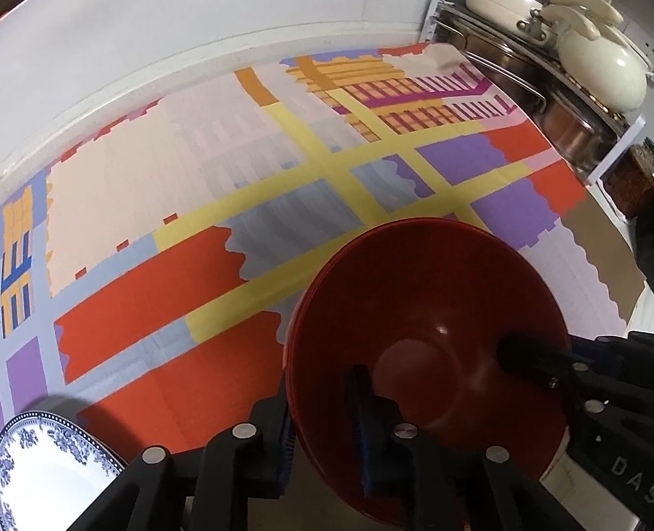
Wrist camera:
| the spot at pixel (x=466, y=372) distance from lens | 13.2 cm. |
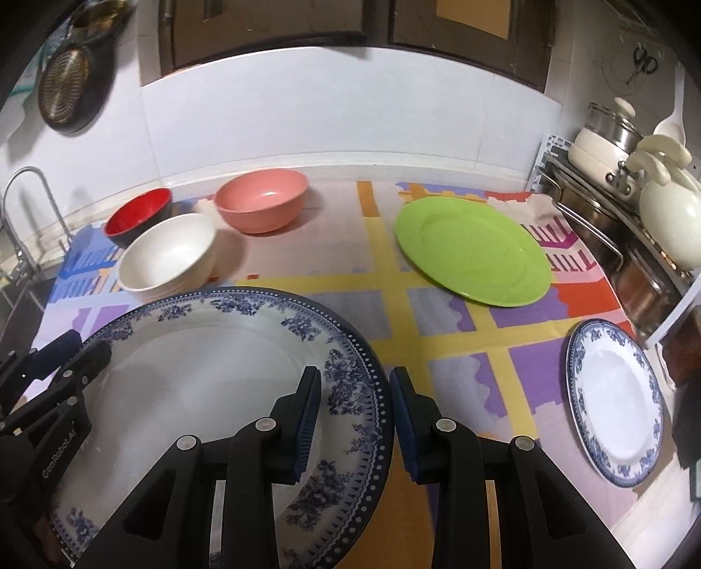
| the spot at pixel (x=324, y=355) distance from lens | 12.6 cm. |
